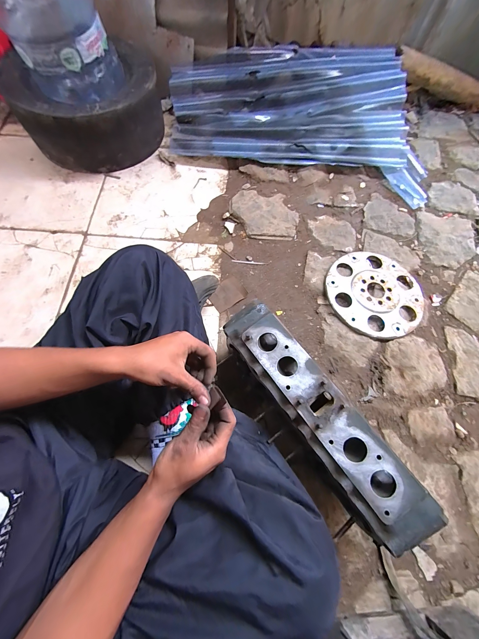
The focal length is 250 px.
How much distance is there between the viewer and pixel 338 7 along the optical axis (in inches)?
32.83

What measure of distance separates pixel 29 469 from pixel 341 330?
0.635m

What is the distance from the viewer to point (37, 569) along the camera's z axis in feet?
0.939

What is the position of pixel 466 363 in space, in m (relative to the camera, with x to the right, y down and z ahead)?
(0.572, 0.112, 0.619)

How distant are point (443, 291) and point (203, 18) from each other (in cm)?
115.3

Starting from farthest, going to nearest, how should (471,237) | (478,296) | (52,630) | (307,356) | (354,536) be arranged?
(471,237), (478,296), (354,536), (307,356), (52,630)

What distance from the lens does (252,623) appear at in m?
0.257

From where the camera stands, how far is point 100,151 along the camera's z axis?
0.751 meters

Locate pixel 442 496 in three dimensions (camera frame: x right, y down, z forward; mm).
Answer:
(419, 367, 508)

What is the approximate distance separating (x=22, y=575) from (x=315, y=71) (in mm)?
1367

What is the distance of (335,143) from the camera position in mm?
846

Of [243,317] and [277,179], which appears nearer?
[243,317]

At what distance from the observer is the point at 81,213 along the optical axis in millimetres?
752

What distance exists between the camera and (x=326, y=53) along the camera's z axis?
85.2 centimetres

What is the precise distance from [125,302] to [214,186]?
0.603 metres

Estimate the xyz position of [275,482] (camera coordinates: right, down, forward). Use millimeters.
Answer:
(51, 228, 344)

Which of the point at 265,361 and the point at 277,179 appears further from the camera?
the point at 277,179

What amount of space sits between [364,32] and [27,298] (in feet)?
4.713

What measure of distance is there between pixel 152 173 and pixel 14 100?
0.364 metres

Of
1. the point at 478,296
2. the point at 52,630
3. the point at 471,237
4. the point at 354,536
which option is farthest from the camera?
the point at 471,237

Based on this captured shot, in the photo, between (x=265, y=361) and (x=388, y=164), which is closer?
(x=265, y=361)

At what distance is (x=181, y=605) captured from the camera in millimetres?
279

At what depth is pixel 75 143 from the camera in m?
0.717
